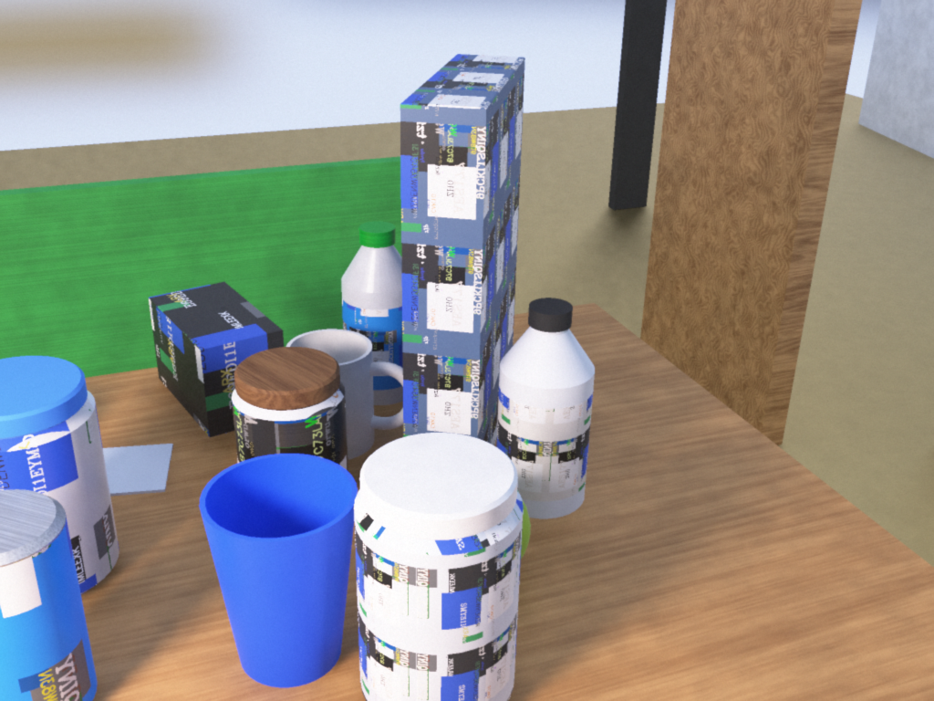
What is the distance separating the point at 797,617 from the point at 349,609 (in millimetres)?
282

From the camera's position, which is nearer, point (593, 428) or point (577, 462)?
point (577, 462)

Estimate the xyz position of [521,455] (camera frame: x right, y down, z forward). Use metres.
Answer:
(0.038, 0.073, 0.705)

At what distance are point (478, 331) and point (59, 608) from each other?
30.5 cm

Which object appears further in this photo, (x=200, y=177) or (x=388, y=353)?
(x=200, y=177)

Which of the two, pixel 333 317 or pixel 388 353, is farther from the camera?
pixel 333 317

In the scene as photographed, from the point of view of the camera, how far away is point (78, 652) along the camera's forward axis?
20.98 inches

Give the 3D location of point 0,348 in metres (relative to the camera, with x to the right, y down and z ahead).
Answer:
(-0.522, -0.003, 1.122)

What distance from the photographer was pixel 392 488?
0.497m

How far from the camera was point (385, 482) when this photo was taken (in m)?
0.502

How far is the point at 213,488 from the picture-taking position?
558 mm

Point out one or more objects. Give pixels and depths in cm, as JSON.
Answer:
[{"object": "cup", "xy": [285, 573], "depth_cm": 52.4}, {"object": "bottle", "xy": [546, 411], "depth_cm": 68.4}]

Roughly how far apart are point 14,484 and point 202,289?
13.17 inches

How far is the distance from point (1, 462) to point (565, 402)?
353 mm

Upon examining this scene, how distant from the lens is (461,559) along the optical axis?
19.11 inches

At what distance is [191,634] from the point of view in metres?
0.608

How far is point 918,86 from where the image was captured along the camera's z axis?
4.995m

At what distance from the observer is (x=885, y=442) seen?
2450 mm
